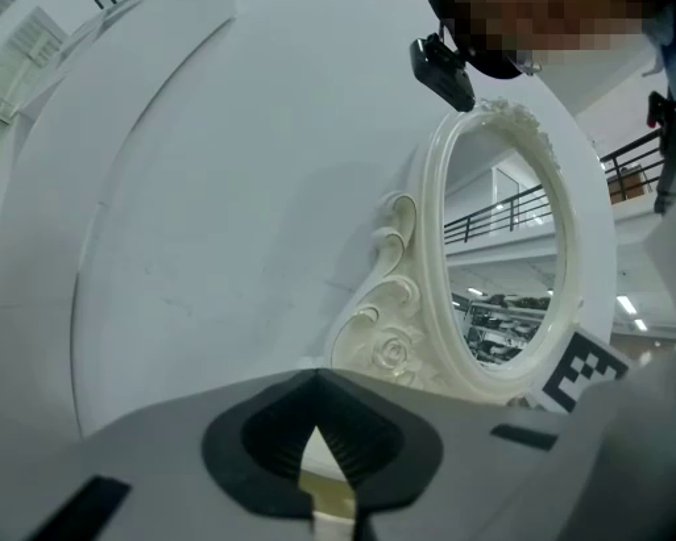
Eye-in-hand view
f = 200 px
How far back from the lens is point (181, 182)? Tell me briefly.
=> Roughly 31.1 centimeters.
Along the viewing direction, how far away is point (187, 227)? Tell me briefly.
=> Maybe 30.8 centimeters.
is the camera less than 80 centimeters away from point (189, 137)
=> yep
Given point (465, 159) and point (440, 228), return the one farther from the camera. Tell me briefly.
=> The more distant is point (465, 159).
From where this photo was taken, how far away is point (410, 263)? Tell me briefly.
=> 28.5 centimeters or so.
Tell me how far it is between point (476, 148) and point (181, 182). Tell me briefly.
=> roughly 63.2 centimeters
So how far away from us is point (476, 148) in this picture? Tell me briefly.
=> Maybe 35.9 centimeters.
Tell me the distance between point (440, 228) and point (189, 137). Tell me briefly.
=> They're about 53.3 centimeters apart.
